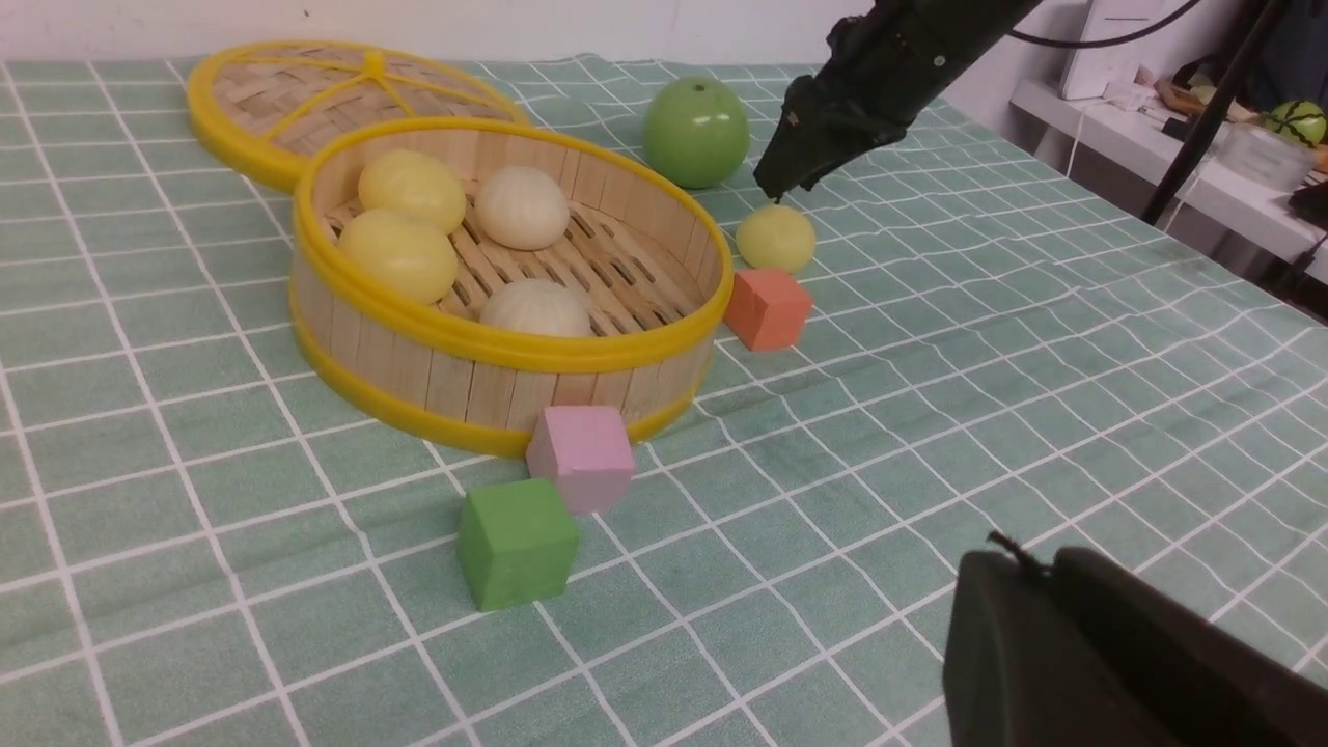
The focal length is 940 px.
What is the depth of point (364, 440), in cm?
41.0
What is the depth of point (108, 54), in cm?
62.3
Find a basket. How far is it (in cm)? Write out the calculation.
Position in the image: (459, 380)
Opposite edges: (297, 240), (713, 340)
Apparent size = √((713 − 297)² + (340 − 240)²) = 428 px
True size ≈ 19.7 cm
Distance from the camera = focal length × true size ÷ apparent size = 940 × 19.7 ÷ 428 = 43.3 cm
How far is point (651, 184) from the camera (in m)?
0.552
